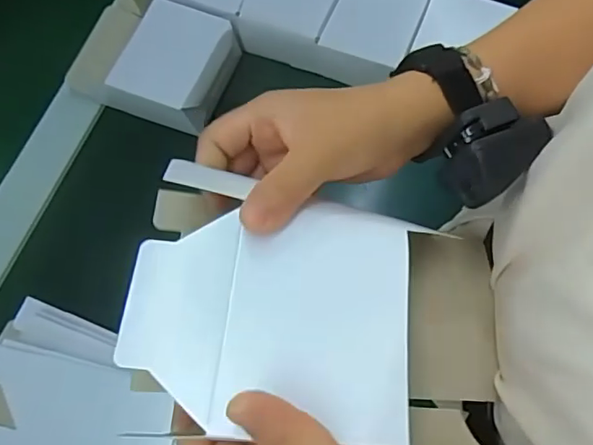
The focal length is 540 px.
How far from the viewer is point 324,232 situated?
26.1cm

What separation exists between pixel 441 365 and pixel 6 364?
340 mm

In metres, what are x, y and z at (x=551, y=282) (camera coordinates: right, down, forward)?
(0.114, 0.027, 0.233)

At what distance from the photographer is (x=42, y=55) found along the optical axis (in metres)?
1.128

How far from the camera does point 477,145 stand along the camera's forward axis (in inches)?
10.11

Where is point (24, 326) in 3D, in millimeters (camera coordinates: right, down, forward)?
(-215, 82, 465)

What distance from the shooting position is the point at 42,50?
1.130 meters

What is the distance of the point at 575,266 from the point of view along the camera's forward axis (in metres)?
0.214

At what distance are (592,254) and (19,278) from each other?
22.49 inches

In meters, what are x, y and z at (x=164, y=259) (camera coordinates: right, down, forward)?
(-0.057, 0.016, 0.247)

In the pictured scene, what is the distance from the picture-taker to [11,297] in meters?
0.602

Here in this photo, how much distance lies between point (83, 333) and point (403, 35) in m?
0.378

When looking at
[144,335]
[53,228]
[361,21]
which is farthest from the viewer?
[53,228]

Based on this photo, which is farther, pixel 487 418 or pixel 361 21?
pixel 361 21

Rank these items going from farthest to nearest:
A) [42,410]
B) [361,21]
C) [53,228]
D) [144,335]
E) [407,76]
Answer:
[53,228]
[361,21]
[42,410]
[407,76]
[144,335]

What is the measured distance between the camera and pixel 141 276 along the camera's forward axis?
0.806ft

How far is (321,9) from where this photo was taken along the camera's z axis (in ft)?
1.655

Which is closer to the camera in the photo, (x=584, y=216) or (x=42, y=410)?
(x=584, y=216)

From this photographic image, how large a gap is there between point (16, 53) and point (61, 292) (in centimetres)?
66.7

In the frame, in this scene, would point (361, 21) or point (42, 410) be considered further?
point (361, 21)

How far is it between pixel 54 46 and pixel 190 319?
1088 mm

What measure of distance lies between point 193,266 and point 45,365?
0.871 ft

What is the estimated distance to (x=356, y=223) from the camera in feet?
0.872
